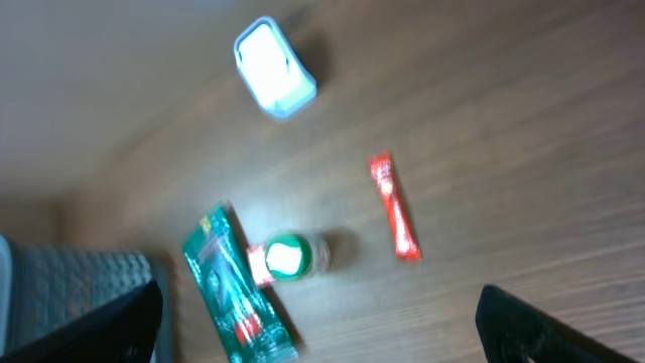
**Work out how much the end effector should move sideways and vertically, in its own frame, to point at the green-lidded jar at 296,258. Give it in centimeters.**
left: 3.2, down: 20.3

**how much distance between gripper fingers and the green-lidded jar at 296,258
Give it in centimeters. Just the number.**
34.8

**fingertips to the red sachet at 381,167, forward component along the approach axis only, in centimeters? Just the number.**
37.1

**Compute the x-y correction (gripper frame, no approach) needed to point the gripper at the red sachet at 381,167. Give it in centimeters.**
right: 8.8, down: 11.0

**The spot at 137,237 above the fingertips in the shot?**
yes

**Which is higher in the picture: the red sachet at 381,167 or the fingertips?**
the red sachet at 381,167

